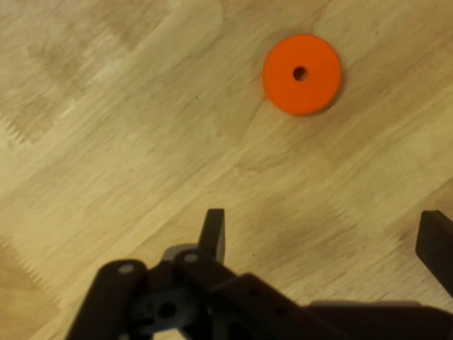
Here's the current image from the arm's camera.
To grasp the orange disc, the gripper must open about 3.7 cm.
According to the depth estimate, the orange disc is 17.5 cm from the camera.
